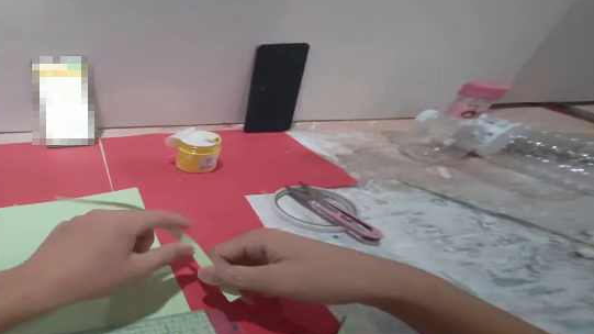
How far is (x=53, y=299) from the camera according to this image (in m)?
0.163

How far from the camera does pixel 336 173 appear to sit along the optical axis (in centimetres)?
53.0

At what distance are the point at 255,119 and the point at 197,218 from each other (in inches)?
11.48

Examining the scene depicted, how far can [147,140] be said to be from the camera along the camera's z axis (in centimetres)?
52.4

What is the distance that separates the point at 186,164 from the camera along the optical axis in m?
0.452

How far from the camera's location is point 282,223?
40.5 cm

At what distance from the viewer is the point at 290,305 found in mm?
301

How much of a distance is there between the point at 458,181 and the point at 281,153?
0.203 meters

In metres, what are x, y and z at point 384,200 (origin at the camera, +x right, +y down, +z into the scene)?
(0.091, 0.052, 0.495)

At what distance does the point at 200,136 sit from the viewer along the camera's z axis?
17.79 inches

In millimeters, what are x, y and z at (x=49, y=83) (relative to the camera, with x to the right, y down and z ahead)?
(-310, -163, 406)

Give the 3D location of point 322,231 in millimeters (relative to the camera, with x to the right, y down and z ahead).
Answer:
(25, 88, 408)

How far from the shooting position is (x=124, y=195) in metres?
0.346

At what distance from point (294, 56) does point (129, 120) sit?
0.271 m

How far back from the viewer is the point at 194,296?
27.6 cm

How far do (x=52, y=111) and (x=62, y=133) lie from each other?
0.043m
